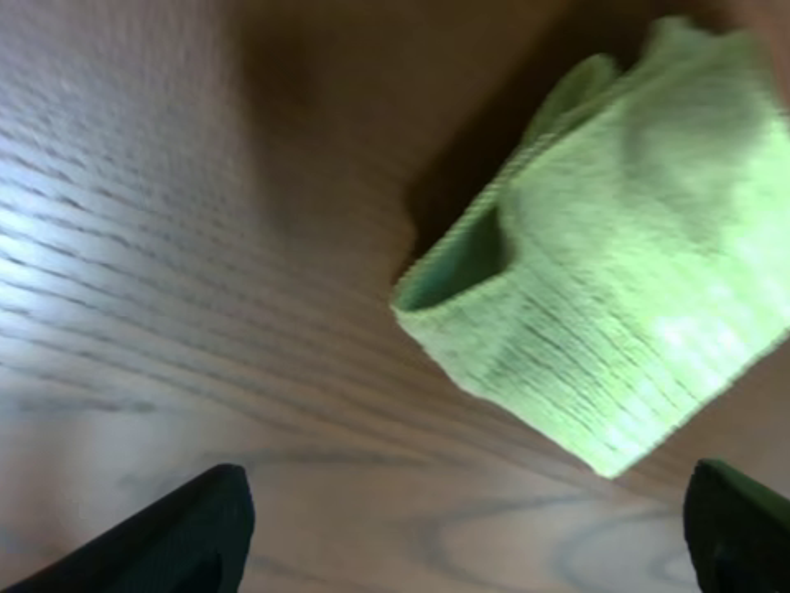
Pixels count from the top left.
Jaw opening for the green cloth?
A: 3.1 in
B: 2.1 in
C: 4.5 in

C: 4.5 in

